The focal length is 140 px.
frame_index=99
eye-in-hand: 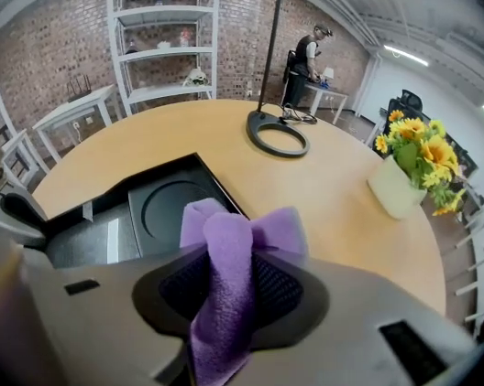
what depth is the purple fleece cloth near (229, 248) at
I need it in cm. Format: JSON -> {"answer_cm": 9.3}
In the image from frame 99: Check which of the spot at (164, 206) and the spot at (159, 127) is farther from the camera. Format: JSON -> {"answer": "spot at (159, 127)"}
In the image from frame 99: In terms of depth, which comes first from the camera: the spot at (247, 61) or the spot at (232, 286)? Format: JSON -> {"answer": "spot at (232, 286)"}
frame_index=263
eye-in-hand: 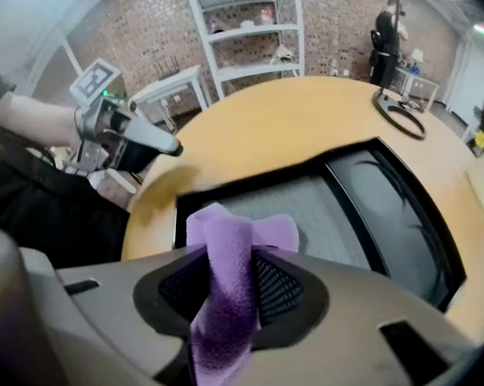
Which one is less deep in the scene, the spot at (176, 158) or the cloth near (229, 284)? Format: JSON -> {"answer": "cloth near (229, 284)"}
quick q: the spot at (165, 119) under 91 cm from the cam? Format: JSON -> {"answer": false}
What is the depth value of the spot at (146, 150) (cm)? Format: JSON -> {"answer_cm": 17.7}
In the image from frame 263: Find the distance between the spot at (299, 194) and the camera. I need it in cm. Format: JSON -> {"answer_cm": 17.4}
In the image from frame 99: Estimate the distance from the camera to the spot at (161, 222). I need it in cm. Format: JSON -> {"answer_cm": 13.8}
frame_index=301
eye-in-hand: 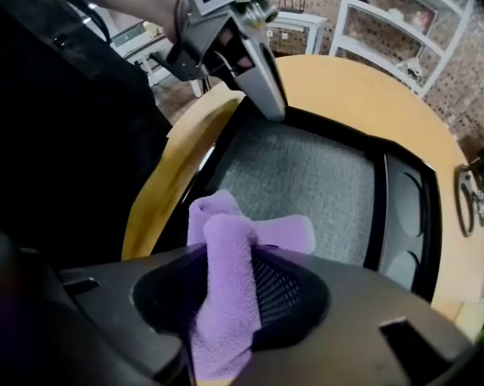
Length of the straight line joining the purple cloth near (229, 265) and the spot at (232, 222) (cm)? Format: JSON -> {"answer_cm": 3.0}
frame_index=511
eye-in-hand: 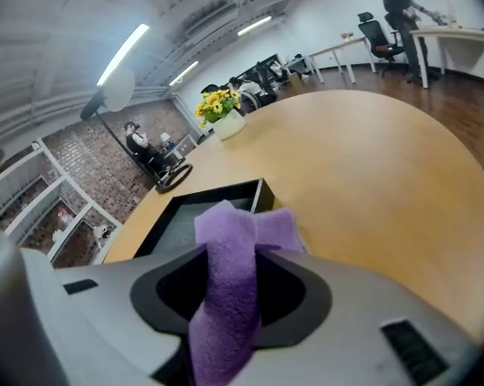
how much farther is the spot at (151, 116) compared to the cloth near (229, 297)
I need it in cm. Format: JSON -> {"answer_cm": 317.8}
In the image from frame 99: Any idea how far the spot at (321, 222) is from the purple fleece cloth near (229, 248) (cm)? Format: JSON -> {"answer_cm": 15.3}
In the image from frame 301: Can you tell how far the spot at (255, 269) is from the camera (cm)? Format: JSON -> {"answer_cm": 9.7}
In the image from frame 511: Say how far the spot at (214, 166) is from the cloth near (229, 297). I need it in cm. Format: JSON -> {"answer_cm": 33.2}
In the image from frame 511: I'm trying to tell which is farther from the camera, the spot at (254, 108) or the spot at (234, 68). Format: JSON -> {"answer": "spot at (234, 68)"}
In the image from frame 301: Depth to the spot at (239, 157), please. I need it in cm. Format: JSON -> {"answer_cm": 17.5}
